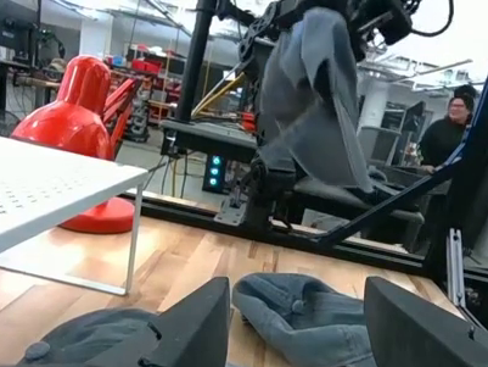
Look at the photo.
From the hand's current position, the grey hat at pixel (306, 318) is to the right.
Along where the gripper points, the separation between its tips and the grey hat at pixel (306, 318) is 32.0 cm.
